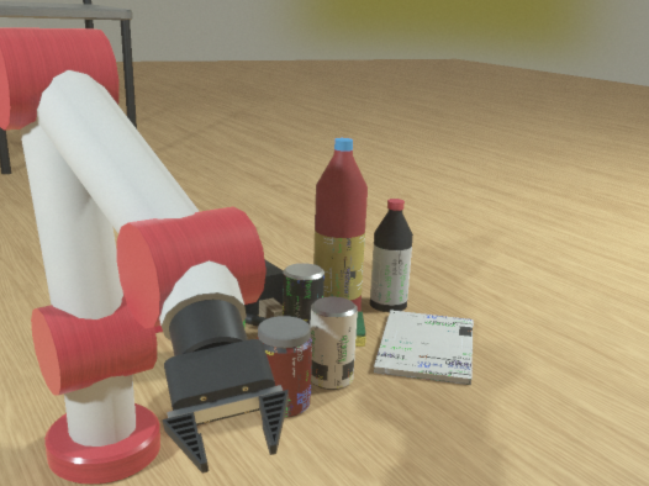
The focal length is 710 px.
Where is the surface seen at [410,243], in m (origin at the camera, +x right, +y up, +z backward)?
(0.153, -0.002, -1.250)

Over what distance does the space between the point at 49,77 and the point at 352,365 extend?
0.551 meters

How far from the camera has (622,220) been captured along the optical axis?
6.238 ft

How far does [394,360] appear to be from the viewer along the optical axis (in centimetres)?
108.1

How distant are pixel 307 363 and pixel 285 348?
1.69 inches

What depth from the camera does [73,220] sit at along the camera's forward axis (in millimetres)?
752

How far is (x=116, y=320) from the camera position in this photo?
78.2 centimetres

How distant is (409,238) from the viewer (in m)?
1.242

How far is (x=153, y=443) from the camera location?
0.837 m

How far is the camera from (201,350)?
0.590 meters

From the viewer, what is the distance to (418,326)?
120.1 cm

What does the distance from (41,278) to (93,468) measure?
675mm

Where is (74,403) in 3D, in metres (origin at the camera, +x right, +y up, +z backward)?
(-0.282, -0.183, -0.800)

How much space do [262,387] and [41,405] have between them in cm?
50.8

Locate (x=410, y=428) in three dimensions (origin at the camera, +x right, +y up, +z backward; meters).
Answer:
(0.114, -0.248, -0.926)

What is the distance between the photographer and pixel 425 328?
3.912 feet
